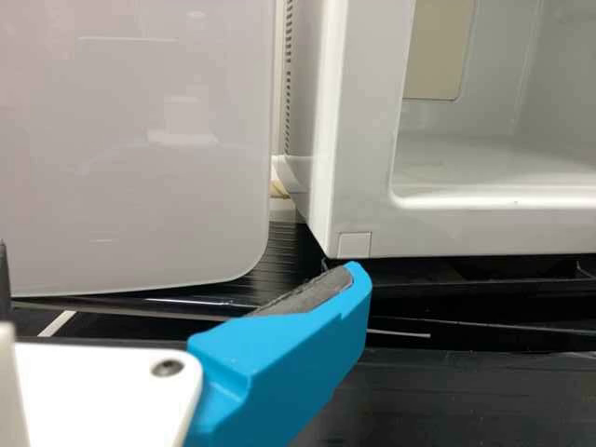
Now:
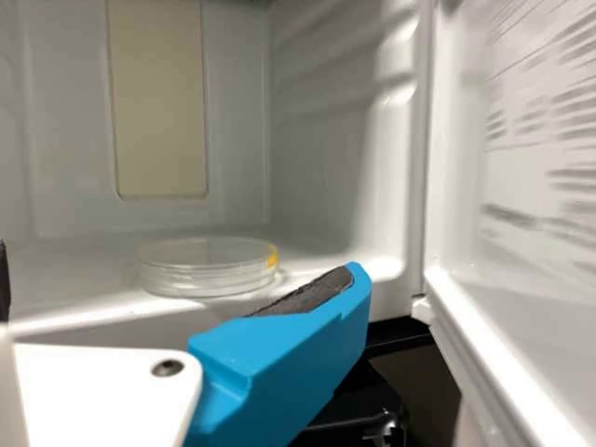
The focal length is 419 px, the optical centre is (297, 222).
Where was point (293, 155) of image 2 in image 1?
[578, 59]
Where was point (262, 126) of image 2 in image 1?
[532, 25]
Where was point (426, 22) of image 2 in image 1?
out of view
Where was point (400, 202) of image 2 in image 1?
out of view
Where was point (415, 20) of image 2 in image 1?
out of view
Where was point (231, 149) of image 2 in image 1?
[494, 50]
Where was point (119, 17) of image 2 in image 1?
out of view
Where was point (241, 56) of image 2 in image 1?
out of view
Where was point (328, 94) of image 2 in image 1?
out of view
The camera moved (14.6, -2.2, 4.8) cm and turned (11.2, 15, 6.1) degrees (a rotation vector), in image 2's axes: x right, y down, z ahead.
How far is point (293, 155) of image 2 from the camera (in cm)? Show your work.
Match in image 1: (578, 59)
Lens distortion: small
With the camera's turn undone = (578, 59) rotated by (-11.2, -15, -6.1) degrees = (419, 142)
Parallax in x = 419 − 293 = 126 px
Pixels from centre = 419 − 297 = 122 px
Depth = (focal length × move right − pixels from centre × move ahead) / parallax = (419 × 14.6 − 122 × 4.8) / 126 = (6117.4 − 585.6) / 126 = 5531.8 / 126 = 43.9 cm
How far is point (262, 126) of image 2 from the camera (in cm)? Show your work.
Match in image 1: (532, 25)
Lens distortion: small
With the camera's turn undone = (532, 25) rotated by (-11.2, -15, -6.1) degrees = (379, 116)
Parallax in x = 379 − 262 = 117 px
Pixels from centre = 379 − 297 = 82 px
Depth = (focal length × move right − pixels from centre × move ahead) / parallax = (419 × 14.6 − 82 × 4.8) / 117 = (6117.4 − 393.6) / 117 = 5723.8 / 117 = 48.9 cm
